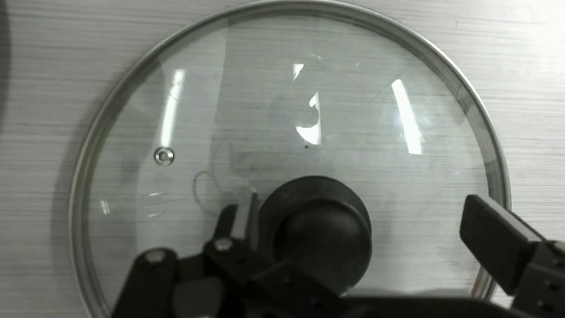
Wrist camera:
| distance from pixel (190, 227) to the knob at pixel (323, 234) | 0.091 m |
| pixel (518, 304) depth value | 0.081 m |
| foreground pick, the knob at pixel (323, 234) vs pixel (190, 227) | the knob at pixel (323, 234) |
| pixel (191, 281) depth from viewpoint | 0.104 m |
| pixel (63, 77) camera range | 0.202 m |
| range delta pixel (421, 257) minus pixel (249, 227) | 0.098 m |
